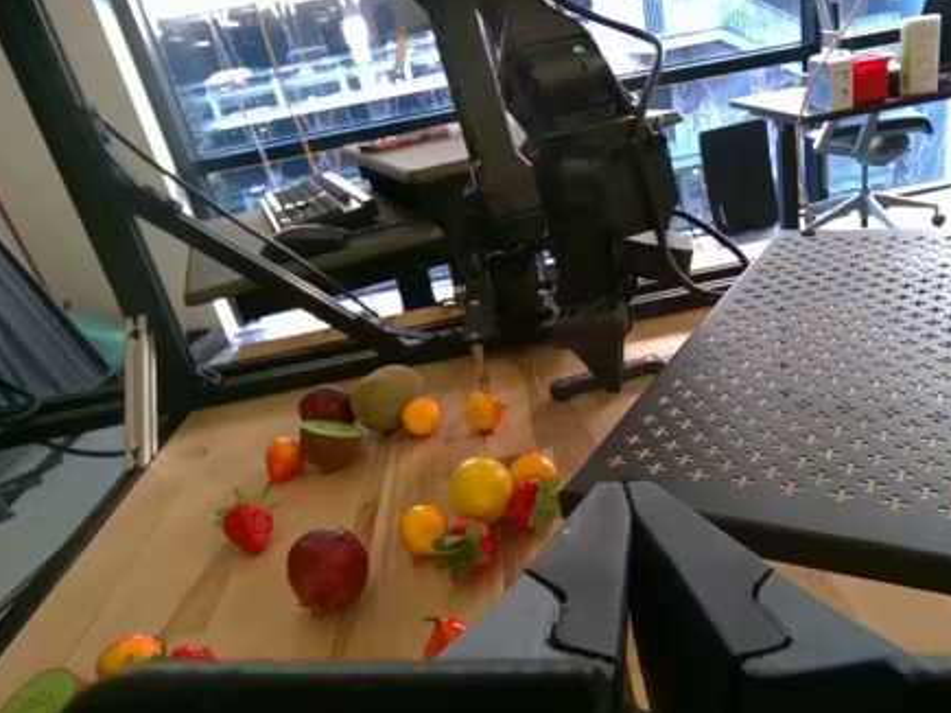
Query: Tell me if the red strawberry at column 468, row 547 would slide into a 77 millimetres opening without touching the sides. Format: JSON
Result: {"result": true}
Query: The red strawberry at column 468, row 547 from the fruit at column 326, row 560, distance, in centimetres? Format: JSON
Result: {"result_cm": 8.1}
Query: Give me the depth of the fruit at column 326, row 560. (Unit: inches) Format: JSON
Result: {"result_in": 16.0}
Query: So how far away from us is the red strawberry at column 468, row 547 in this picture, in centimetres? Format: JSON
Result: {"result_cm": 42.0}
